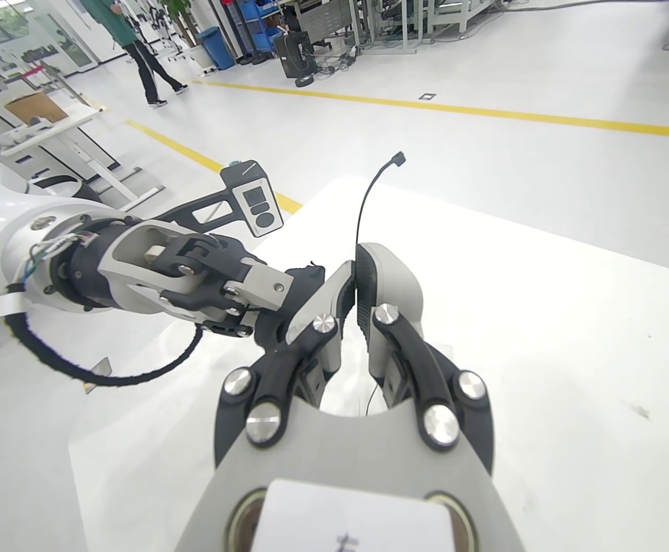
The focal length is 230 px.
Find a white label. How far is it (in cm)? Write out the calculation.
Location: (303, 516)
Edge pixels: (261, 515), (449, 515)
Span in pixels = 449 - 261 = 188 px
Physical span ≈ 3.6 cm
Depth = focal length · physical span / span in pixels = 230 · 3.6 / 188 = 4.4 cm
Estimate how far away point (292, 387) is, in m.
0.069
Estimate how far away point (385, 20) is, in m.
3.316
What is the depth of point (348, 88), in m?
2.725
